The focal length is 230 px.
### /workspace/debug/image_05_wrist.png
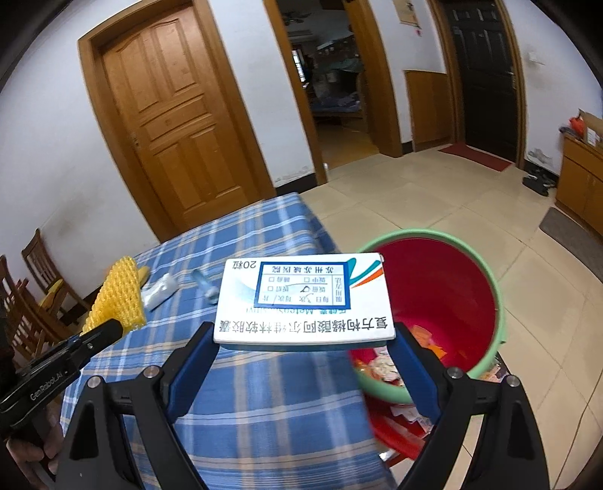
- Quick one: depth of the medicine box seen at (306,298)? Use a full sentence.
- The distance from the camera to the medicine box seen at (306,298) is 108mm.
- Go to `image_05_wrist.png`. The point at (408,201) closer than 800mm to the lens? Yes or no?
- No.
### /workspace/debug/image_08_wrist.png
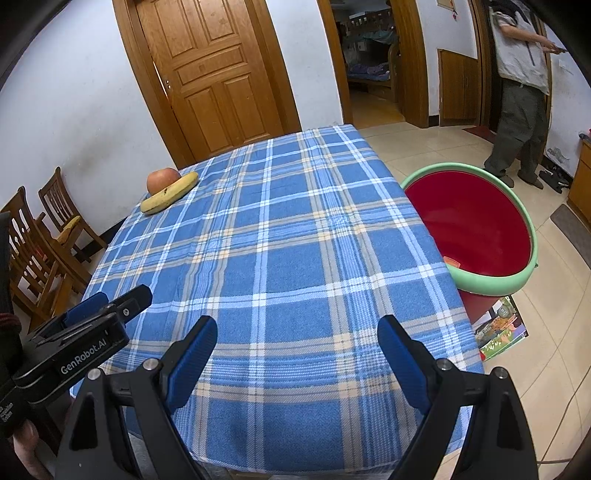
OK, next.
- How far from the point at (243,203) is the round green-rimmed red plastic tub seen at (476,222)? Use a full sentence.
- distance from the round green-rimmed red plastic tub seen at (476,222) to the point at (243,203) is roughly 419mm
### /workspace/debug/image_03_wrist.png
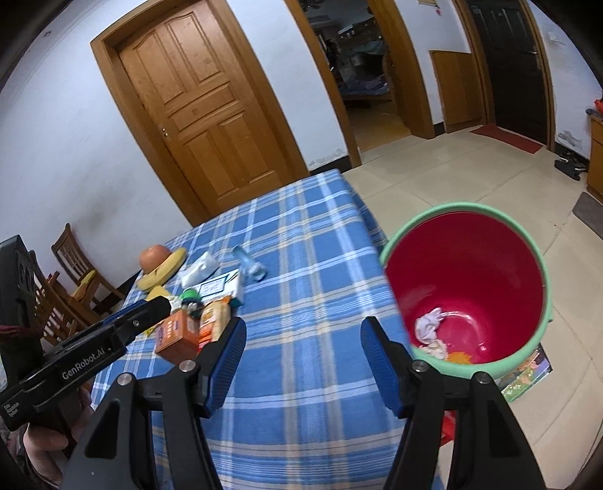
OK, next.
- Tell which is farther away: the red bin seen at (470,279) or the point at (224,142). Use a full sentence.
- Given the red bin seen at (470,279) and the point at (224,142), the farther one from the lens is the point at (224,142).
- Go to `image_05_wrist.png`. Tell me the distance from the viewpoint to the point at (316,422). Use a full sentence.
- From where the picture was taken, the point at (316,422) is about 162mm away.
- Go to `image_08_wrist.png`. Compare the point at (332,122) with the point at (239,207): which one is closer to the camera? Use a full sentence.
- From the camera's viewpoint, the closer of the point at (332,122) and the point at (239,207) is the point at (239,207).
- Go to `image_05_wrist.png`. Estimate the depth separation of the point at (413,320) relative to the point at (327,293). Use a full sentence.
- Along the optical axis, the point at (413,320) is offset behind the point at (327,293) by 330mm.
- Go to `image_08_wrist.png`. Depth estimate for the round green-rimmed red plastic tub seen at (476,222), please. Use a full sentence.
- The round green-rimmed red plastic tub seen at (476,222) has a depth from the camera of 329mm.
